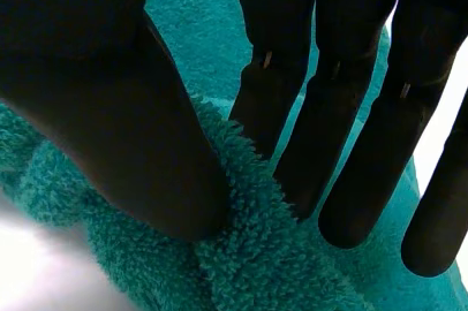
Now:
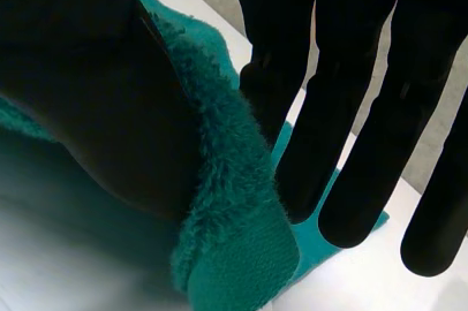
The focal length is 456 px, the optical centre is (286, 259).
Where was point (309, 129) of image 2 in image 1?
moved
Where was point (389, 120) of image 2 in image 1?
on the gripper
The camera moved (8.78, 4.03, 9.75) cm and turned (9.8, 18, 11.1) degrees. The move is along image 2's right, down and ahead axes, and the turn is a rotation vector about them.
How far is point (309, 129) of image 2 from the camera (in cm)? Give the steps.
Match in image 1: it moved, so can't triangulate
Depth ≈ 13.4 cm
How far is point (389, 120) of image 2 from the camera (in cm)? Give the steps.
Match in image 1: it moves with the camera, so can't triangulate
Depth ≈ 12.7 cm
